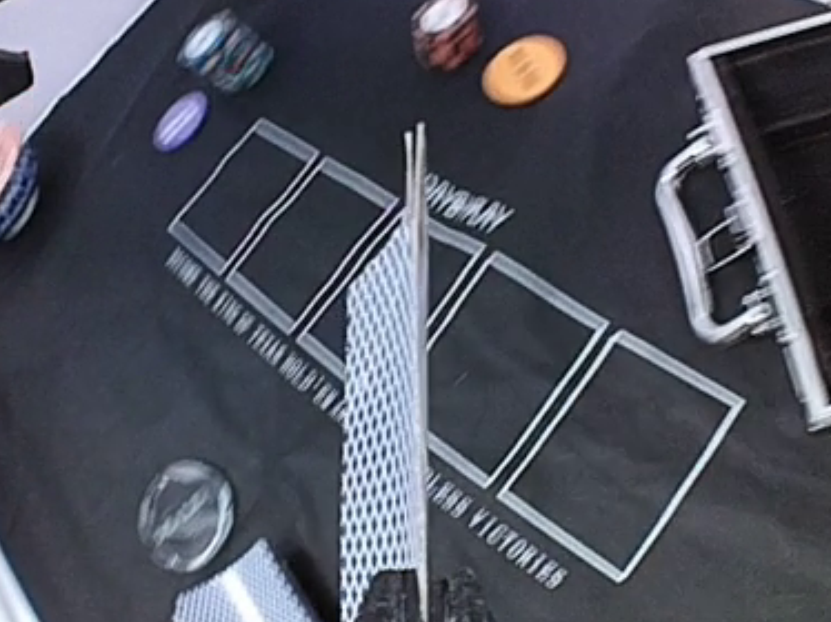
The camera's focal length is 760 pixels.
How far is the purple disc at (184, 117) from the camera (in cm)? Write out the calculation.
Real size ≈ 5.6 cm
Edge pixels: (156, 147), (206, 96)
Apparent size = √((206 - 156)² + (147 - 96)²) = 71 px
Depth = focal length × real size / apparent size = 760 × 5.6 / 71 = 59.9 cm
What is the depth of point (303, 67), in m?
0.548
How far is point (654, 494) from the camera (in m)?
0.307
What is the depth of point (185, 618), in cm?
33.0
